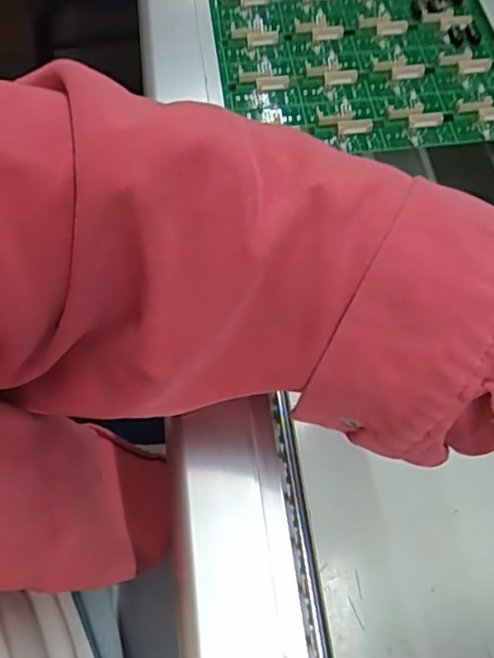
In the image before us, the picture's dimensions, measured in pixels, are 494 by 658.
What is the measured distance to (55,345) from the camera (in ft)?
0.570

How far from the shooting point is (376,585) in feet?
1.097

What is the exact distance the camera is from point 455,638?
1.059 ft

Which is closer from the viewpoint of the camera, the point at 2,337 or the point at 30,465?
the point at 2,337

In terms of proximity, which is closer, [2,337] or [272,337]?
[2,337]

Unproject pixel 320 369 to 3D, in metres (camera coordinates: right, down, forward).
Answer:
(0.023, 0.013, 0.184)

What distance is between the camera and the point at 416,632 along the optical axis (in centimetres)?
32.4

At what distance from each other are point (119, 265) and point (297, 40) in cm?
29.5

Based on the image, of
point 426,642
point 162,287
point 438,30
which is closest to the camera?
point 162,287

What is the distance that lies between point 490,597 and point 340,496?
0.100m

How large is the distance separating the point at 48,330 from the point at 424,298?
0.111 meters

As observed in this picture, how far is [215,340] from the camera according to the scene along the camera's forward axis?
17.9 centimetres

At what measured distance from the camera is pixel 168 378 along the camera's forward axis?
0.184 m

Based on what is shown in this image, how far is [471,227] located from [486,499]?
0.774 ft

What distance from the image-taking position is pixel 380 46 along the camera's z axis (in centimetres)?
38.7

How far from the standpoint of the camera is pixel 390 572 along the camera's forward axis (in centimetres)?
33.7

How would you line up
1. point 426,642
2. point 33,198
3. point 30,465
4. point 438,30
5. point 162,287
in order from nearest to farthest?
point 33,198 < point 162,287 < point 30,465 < point 426,642 < point 438,30

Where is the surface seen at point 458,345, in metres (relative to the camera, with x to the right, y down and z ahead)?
(0.062, 0.005, 0.171)

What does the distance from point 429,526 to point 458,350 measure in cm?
21.4

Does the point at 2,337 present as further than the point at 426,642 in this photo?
No

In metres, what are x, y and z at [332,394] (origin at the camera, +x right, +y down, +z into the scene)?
(0.028, 0.022, 0.192)

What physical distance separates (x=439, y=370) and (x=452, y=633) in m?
0.226

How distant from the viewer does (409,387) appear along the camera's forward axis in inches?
7.02
